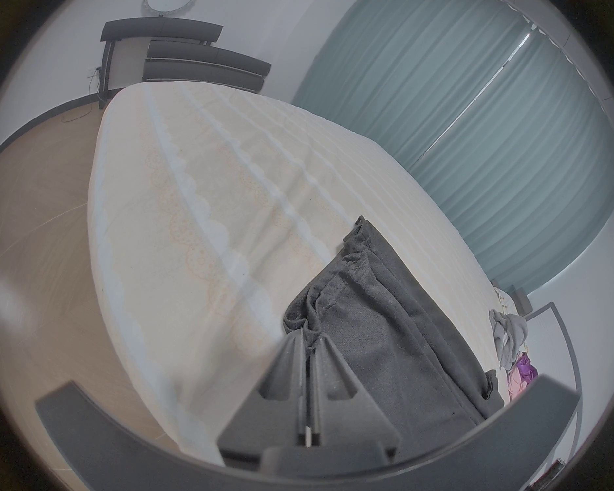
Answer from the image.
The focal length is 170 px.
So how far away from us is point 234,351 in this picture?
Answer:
80 millimetres
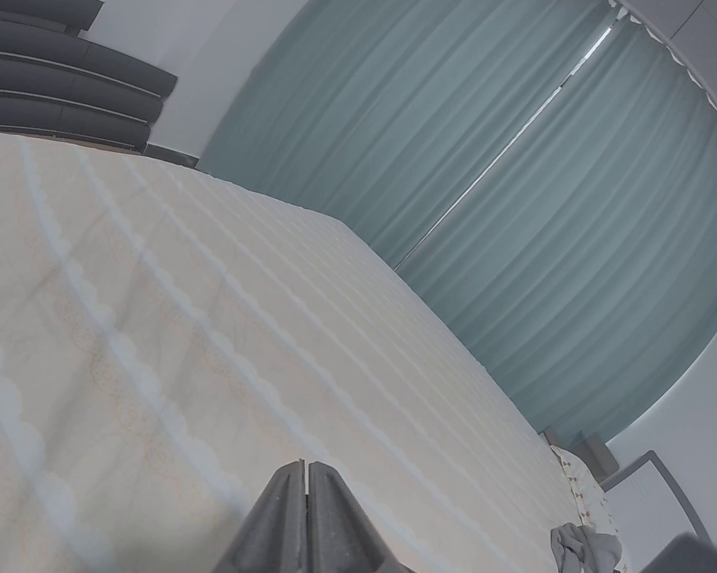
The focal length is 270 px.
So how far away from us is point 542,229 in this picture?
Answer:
1317 millimetres
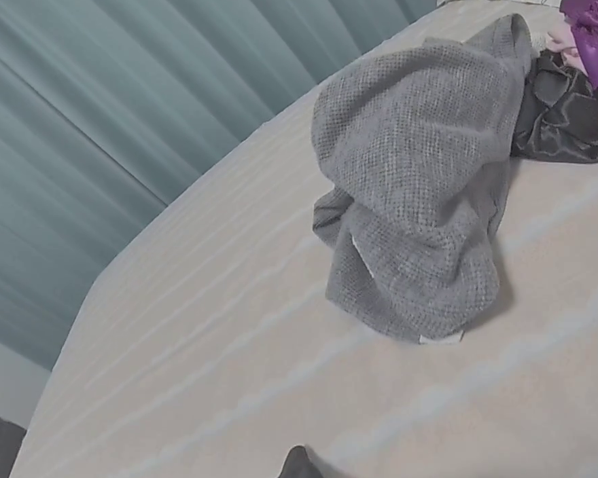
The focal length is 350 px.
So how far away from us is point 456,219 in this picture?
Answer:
187 millimetres
